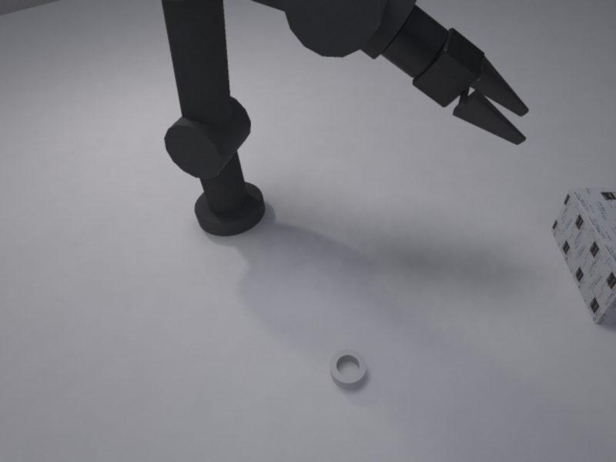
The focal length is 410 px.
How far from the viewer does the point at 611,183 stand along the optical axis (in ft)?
2.687

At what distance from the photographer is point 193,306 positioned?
27.15 inches

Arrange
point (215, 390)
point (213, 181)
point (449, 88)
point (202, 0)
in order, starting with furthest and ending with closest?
point (213, 181) > point (215, 390) > point (202, 0) > point (449, 88)

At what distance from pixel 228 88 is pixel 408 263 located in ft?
1.365

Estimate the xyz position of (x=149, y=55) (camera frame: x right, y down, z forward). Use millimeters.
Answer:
(-584, -649, 1521)

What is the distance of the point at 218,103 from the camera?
0.641 metres

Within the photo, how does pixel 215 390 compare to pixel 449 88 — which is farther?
pixel 215 390

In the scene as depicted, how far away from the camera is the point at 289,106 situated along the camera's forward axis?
3.783 feet

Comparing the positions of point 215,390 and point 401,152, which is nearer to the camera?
point 215,390

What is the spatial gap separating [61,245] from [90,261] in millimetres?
92

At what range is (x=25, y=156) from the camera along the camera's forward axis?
3.538 feet

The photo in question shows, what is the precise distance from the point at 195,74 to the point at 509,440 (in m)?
0.638

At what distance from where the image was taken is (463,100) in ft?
1.573

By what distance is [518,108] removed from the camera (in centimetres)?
53.4

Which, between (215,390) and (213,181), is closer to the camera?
(215,390)

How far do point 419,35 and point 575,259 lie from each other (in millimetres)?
451

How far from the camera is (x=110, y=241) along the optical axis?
82.0 cm

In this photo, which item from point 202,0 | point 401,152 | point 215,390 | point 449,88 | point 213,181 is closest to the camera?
point 449,88

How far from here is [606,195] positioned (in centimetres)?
65.5

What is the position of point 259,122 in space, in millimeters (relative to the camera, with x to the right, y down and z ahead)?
(-131, -292, 1106)

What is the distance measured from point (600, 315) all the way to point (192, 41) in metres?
0.691

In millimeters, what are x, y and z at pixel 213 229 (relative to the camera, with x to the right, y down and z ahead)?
(-180, -4, 788)

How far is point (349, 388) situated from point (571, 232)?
442 millimetres
